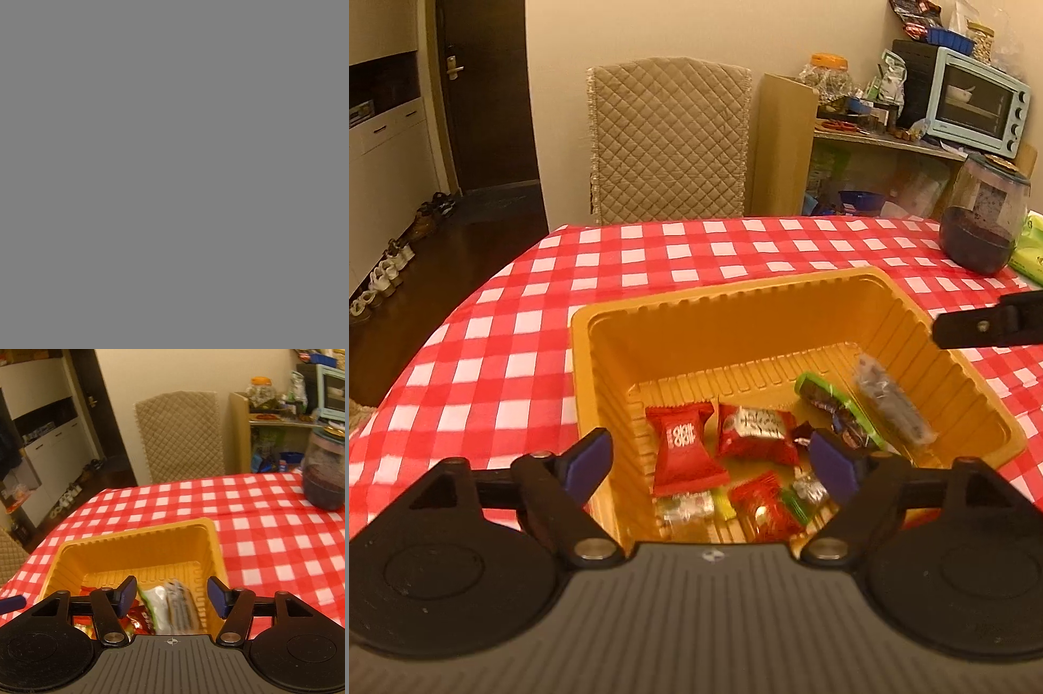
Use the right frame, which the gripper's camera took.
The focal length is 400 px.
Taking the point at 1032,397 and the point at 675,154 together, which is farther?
the point at 675,154

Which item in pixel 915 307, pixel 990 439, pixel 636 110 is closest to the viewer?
pixel 990 439

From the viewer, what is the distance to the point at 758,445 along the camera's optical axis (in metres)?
0.25

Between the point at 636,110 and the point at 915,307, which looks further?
the point at 636,110

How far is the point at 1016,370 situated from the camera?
33.0 centimetres

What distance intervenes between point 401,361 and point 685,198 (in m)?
1.35

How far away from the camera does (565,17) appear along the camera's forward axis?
83.3 centimetres

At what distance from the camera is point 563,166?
1176 mm

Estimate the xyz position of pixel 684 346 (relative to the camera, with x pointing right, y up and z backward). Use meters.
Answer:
(-0.009, 0.000, -0.316)

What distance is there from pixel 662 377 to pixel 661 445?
0.08 metres

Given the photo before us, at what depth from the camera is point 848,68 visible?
101.3 centimetres

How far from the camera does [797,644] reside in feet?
0.13

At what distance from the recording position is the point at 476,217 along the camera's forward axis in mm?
2311

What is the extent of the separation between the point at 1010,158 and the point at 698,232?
1279 millimetres

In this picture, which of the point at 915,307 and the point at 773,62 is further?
the point at 773,62

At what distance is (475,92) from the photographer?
210.0cm

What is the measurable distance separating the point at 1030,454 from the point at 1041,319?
254mm

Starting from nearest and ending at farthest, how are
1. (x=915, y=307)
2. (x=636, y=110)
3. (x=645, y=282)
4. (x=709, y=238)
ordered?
(x=915, y=307), (x=645, y=282), (x=709, y=238), (x=636, y=110)

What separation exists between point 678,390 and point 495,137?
2.97 m

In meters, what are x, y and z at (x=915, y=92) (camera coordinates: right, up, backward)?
(0.667, 0.778, -0.899)

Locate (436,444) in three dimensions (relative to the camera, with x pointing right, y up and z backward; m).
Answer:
(-0.208, -0.078, -0.261)

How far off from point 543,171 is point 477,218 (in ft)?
4.92

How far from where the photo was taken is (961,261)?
47.5 centimetres
